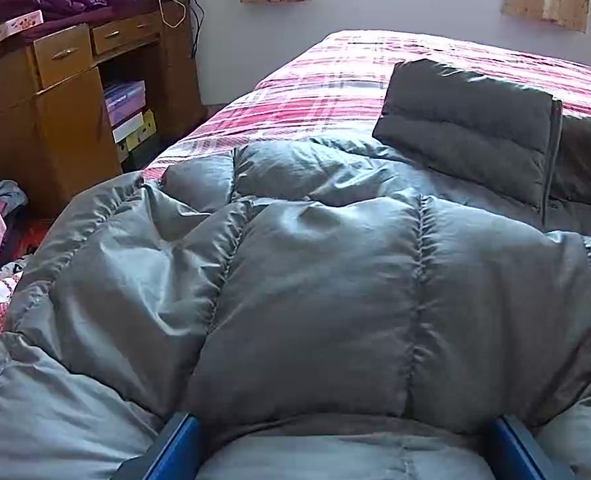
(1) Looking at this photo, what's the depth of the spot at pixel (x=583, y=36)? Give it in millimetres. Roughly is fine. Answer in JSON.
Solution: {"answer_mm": 1438}
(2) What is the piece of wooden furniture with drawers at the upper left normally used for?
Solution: Working at and storing things
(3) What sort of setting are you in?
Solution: It looks like a bedroom, with a bed covered in a red, pink and white patterned sheet.
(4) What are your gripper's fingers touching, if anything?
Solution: They appear to touch the grey padded fabric
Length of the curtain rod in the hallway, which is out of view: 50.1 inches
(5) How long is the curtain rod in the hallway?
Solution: 50.1 inches
